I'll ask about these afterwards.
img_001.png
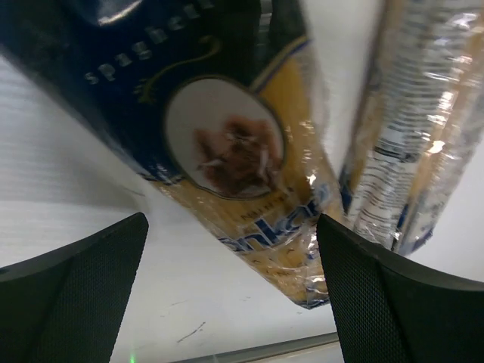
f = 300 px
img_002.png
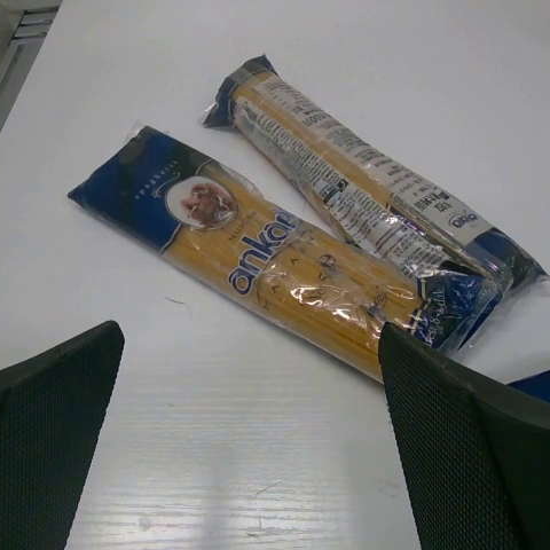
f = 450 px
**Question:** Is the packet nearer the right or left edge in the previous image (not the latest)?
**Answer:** right

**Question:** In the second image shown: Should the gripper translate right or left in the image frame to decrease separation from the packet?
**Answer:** left

